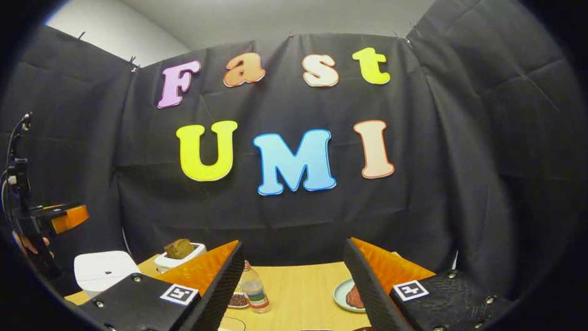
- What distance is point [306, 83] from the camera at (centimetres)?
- 93.0 cm
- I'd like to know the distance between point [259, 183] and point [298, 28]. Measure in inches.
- 99.1 in
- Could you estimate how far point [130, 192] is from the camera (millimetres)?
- 864 mm
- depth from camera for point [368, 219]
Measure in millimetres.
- 808 mm
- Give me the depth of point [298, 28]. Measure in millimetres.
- 2117 mm
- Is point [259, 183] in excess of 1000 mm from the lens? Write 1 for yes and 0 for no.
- 0
